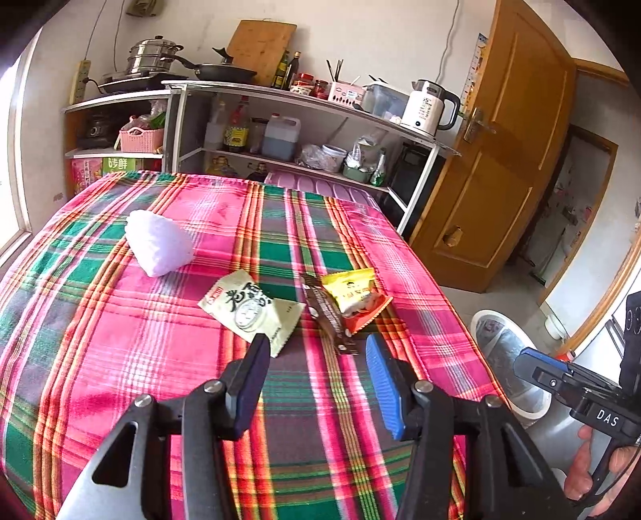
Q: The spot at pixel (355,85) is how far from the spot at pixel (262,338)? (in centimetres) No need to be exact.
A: The distance is about 114 centimetres.
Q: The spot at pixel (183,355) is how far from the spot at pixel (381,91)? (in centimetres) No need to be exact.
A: The distance is about 116 centimetres.
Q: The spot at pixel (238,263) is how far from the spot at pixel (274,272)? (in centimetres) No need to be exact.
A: The distance is about 4 centimetres.
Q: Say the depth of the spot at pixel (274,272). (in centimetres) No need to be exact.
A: The camera is 25 centimetres from the spot at pixel (274,272).
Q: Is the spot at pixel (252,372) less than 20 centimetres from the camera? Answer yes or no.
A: Yes
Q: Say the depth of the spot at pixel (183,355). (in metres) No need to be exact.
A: 0.15 metres, roughly.
